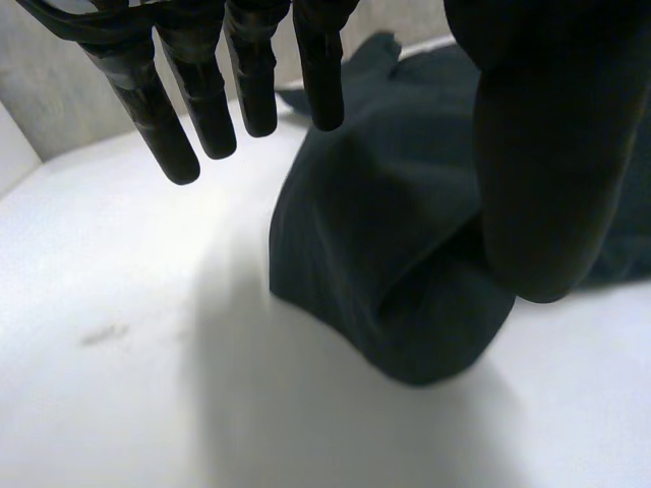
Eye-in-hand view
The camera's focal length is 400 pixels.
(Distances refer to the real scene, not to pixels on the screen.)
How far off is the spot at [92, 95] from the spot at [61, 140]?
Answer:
About 10 cm.
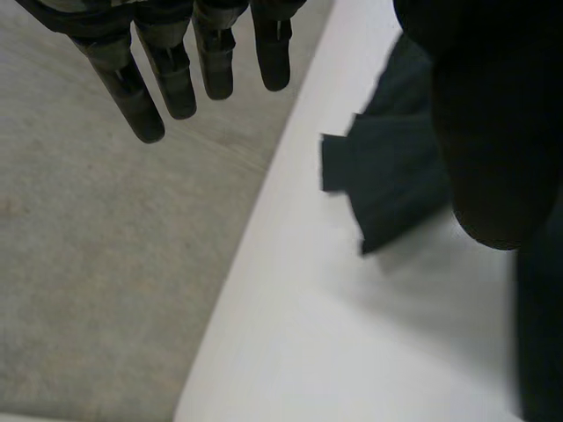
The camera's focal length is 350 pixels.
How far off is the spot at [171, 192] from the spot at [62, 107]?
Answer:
About 23 cm.
